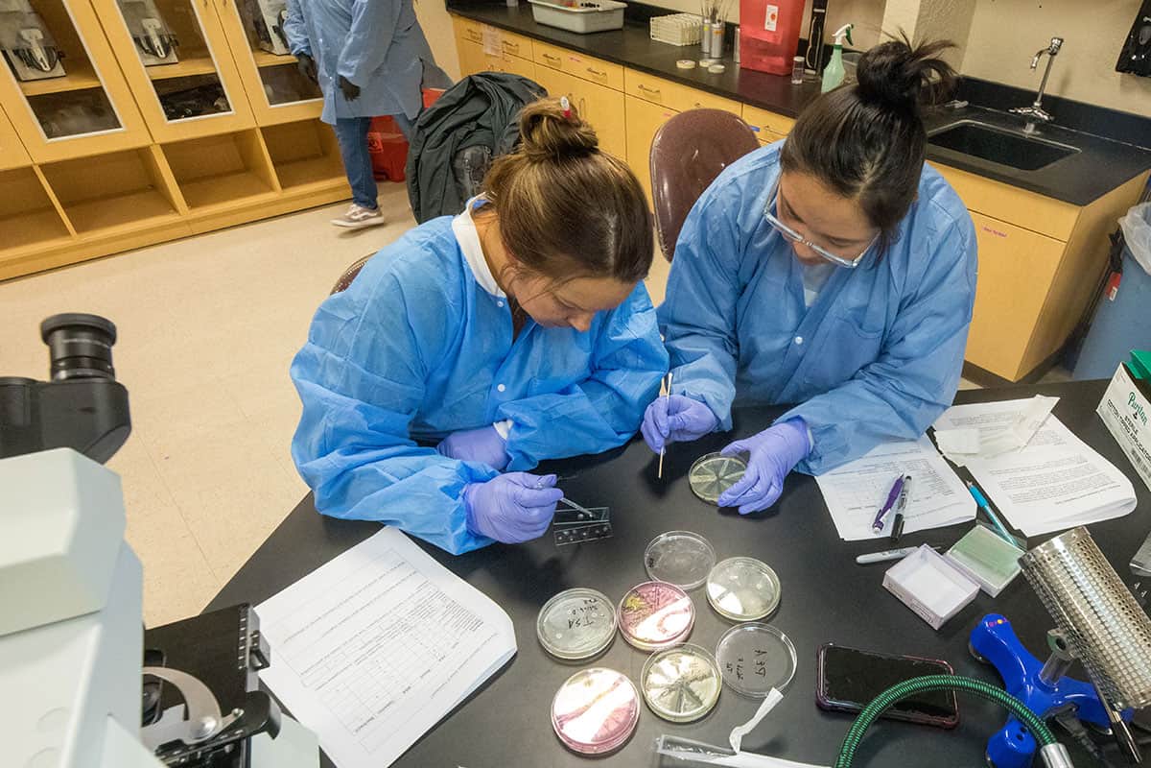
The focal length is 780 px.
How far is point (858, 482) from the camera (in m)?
1.050
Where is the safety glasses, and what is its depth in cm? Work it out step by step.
Position in the image: (807, 242)
Edge pixels: (763, 211), (858, 263)
Size in the image = √((858 − 763)² + (263 − 211)²) = 108 px
Actual size ≈ 15.7 cm
Depth = focal length × actual size ÷ size in the image = 780 × 15.7 ÷ 108 = 113.4 cm
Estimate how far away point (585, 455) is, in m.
1.107
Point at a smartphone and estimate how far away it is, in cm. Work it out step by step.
Position in the image: (876, 679)
Edge pixels: (818, 669), (955, 703)
Size in the image = √((955 − 818)² + (703 − 669)²) = 141 px
Actual size ≈ 14.7 cm
Depth = focal length × actual size ÷ size in the image = 780 × 14.7 ÷ 141 = 81.3 cm
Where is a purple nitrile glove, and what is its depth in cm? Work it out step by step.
Position in the image: (511, 506)
Edge pixels: (467, 514), (563, 496)
Size in the image = √((563 − 467)² + (514 − 496)²) = 98 px
Actual size ≈ 11.7 cm
Depth = focal length × actual size ÷ size in the image = 780 × 11.7 ÷ 98 = 93.1 cm
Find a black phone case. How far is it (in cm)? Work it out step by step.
Position in the image: (890, 713)
Edge pixels: (816, 676), (957, 708)
Size in the image = √((957 − 816)² + (708 − 676)²) = 145 px
Actual size ≈ 14.8 cm
Depth = focal length × actual size ÷ size in the image = 780 × 14.8 ÷ 145 = 79.6 cm
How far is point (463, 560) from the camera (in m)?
0.957
